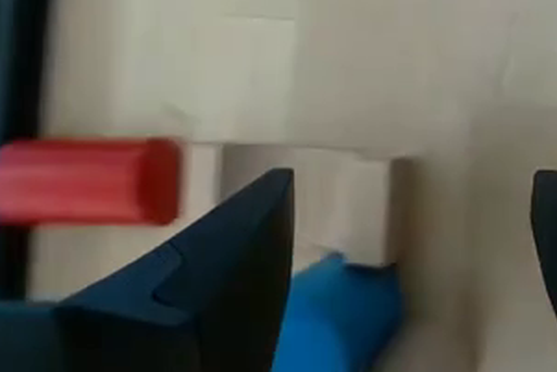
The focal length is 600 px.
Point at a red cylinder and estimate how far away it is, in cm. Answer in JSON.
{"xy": [99, 182], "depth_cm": 18.2}
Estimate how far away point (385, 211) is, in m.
0.15
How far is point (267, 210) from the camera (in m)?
0.09
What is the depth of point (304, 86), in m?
0.19
